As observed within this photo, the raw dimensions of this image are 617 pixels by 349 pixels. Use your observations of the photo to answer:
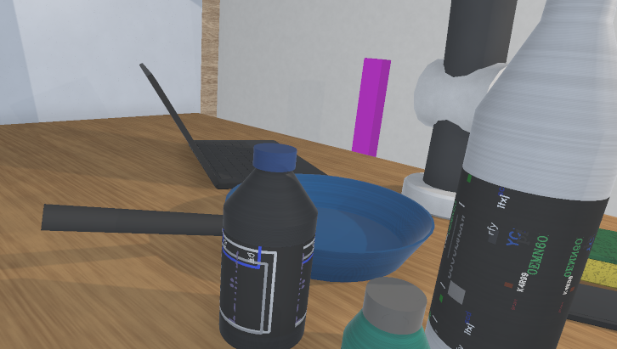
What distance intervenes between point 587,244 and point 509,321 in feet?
0.194

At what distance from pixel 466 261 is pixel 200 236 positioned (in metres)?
0.304

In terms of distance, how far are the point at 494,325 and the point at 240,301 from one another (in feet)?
0.525

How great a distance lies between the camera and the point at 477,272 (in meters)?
0.233

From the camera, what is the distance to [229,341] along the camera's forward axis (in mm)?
286

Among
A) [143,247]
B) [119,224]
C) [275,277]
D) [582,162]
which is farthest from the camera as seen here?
[143,247]

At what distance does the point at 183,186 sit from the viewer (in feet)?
1.979

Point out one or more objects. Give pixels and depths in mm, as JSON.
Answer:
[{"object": "pan", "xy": [337, 227], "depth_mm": 505}, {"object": "bottle", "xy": [386, 337], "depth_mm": 190}]

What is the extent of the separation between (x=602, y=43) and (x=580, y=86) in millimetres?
25

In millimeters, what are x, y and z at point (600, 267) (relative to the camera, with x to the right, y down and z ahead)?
(310, 99, 435)

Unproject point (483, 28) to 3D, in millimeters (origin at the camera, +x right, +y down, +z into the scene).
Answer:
(226, -190, 528)

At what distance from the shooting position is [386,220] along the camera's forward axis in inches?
20.68

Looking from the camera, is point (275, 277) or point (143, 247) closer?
point (275, 277)

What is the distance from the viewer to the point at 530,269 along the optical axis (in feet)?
0.716

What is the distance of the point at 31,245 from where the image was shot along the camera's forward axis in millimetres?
388

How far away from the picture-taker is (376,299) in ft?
0.631

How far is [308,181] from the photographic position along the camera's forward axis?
57.2 cm

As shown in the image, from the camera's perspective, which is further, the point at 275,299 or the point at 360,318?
the point at 275,299
